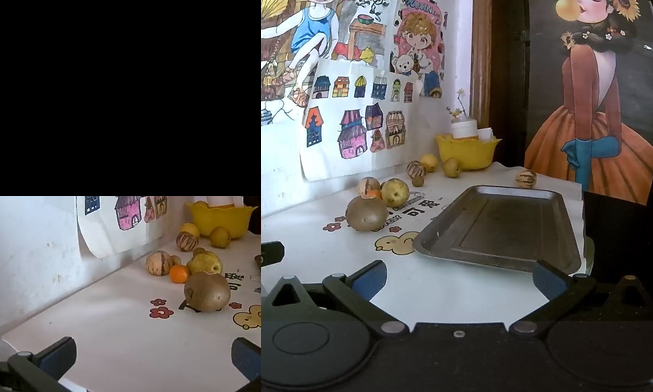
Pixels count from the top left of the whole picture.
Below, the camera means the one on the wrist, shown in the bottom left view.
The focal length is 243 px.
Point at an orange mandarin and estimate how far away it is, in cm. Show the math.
Pixel: (178, 274)
Opposite edges: (175, 283), (182, 264)
Span in the image = sqrt((182 - 175)^2 + (283 - 264)^2) = 20 px
Physical span: about 3.3 cm
Distance = focal length * physical span / span in the image = 243 * 3.3 / 20 = 40.1 cm
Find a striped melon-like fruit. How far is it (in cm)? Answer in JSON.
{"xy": [157, 263], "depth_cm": 42.0}
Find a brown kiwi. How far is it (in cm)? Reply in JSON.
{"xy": [207, 292], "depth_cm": 28.8}
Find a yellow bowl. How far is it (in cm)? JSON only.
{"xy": [220, 219], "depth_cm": 63.4}
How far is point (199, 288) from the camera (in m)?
0.292
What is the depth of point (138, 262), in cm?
48.7
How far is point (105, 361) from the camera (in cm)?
22.3
